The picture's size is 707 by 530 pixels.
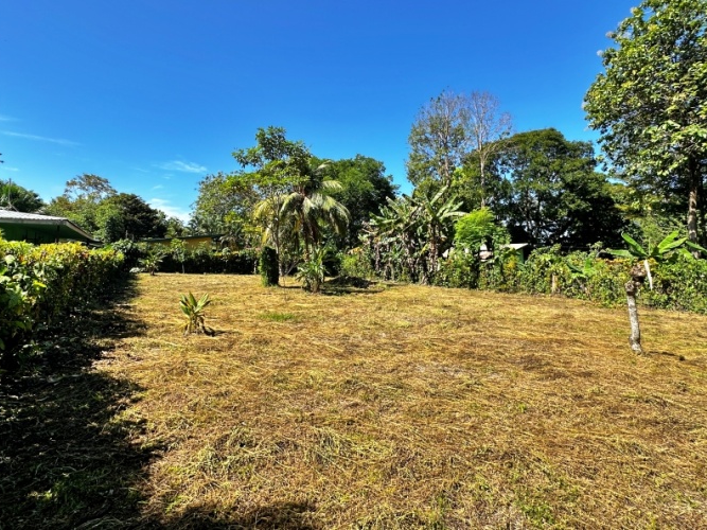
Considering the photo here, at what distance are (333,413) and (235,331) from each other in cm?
352

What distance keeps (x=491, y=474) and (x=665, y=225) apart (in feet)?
74.8

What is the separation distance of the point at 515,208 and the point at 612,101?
16.1 m

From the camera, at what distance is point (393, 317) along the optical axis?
23.9 feet

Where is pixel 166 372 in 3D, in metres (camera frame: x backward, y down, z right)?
(-3.91, 1.20, -2.07)

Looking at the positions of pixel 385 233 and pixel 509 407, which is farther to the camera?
pixel 385 233

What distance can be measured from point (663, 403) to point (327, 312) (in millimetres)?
6028

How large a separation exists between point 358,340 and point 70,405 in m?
3.47

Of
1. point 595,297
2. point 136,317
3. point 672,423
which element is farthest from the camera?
point 595,297

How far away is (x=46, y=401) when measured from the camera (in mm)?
3153

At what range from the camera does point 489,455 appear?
2349mm

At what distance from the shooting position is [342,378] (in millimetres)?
3810

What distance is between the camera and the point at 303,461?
7.69 feet

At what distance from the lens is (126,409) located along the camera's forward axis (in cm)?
303

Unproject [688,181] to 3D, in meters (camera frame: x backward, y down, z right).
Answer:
(-14.86, -3.92, 15.76)

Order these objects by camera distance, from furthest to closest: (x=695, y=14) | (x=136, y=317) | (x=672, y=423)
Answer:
(x=695, y=14), (x=136, y=317), (x=672, y=423)

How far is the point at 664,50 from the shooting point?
12.3 meters

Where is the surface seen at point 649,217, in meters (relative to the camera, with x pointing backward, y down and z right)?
(-19.43, -2.88, 18.05)

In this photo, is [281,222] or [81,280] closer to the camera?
[81,280]

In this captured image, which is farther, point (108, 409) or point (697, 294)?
point (697, 294)

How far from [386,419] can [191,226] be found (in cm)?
4742

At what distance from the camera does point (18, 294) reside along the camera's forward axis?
293 cm

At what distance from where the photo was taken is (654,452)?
235 centimetres
